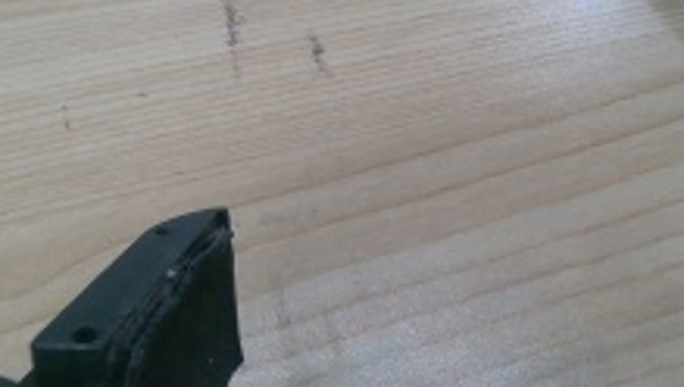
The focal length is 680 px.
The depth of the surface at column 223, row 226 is 4 in.
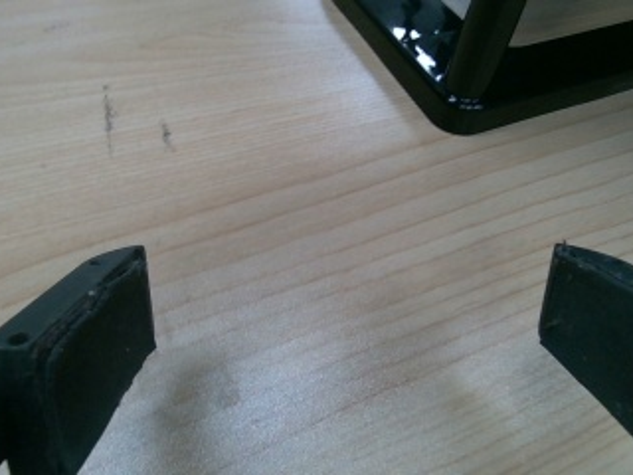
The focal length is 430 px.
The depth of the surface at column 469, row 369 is 5 in.
